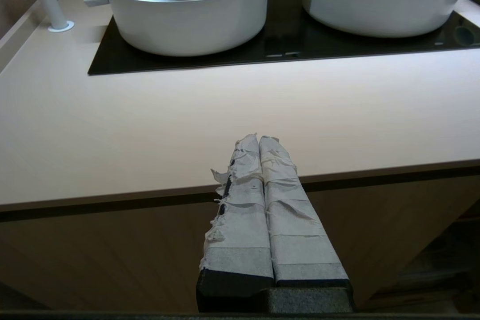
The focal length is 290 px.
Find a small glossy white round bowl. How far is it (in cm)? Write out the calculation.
Location: (373, 18)
Endpoints: (315, 18), (447, 18)
Apparent size = 447 − 315 = 132 px
Physical size ≈ 26.3 cm
Depth = focal length × physical size / apparent size = 290 × 26.3 / 132 = 57.8 cm
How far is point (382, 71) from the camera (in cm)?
51.6
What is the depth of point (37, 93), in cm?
49.9
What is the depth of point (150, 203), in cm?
37.4
